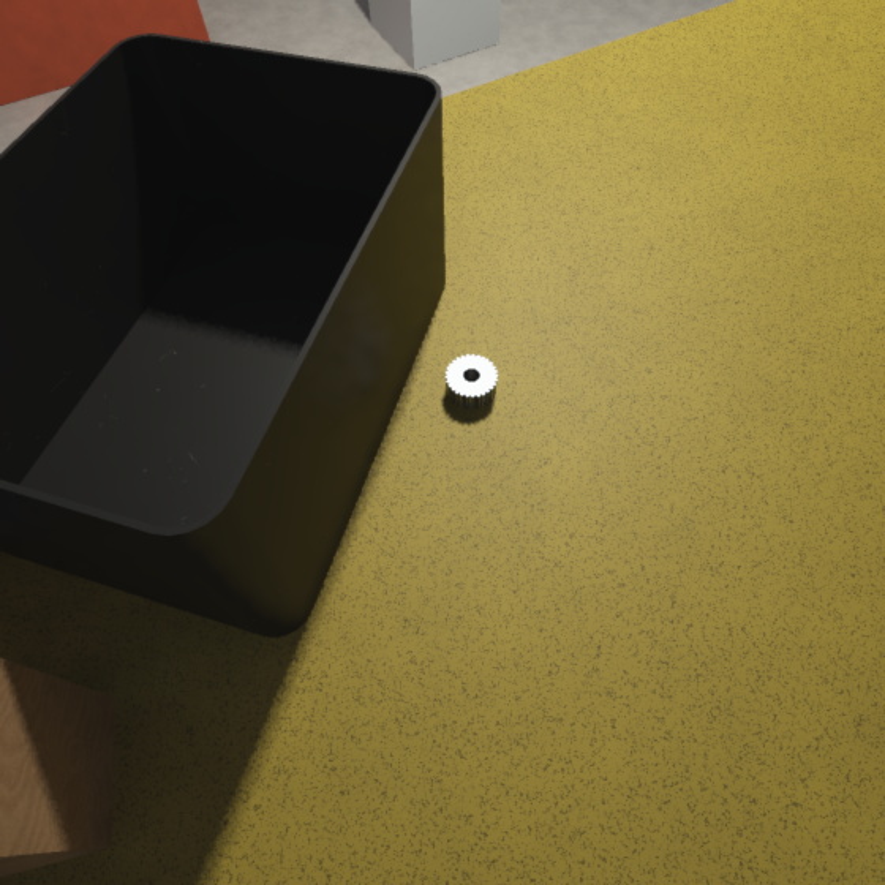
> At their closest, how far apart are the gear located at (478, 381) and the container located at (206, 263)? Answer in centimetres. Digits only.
2.7
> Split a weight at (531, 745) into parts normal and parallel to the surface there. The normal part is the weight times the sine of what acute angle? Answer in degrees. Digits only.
90
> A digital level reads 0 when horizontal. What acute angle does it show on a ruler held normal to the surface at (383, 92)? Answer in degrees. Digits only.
0
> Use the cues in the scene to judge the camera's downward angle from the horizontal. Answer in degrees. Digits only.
59
